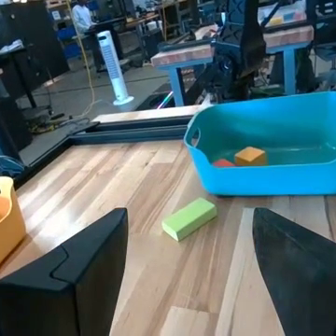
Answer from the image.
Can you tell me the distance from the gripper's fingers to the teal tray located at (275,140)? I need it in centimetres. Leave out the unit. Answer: 38.3
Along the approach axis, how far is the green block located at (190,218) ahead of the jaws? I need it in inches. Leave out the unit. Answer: 8.4
